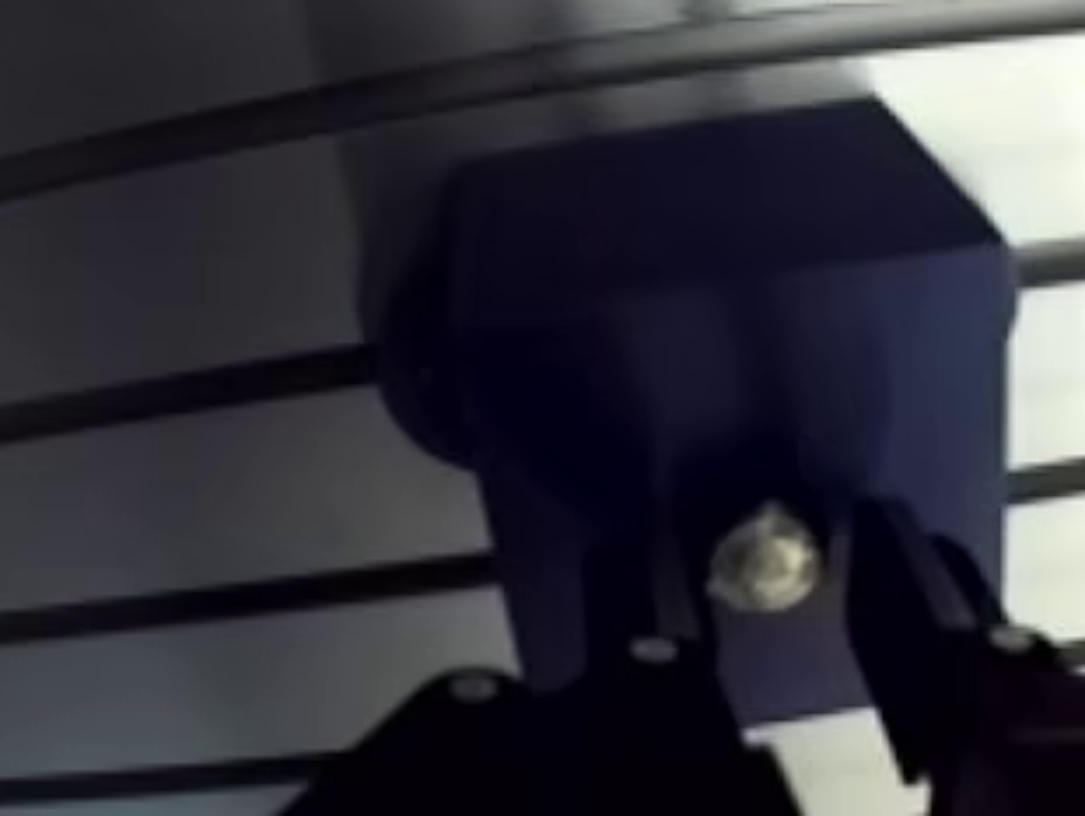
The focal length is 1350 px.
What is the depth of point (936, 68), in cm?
22.5
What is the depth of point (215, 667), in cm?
28.9
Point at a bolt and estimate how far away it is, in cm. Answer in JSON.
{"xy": [768, 565], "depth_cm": 18.0}
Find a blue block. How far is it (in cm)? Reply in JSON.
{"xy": [708, 313], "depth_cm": 17.3}
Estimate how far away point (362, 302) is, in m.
0.246
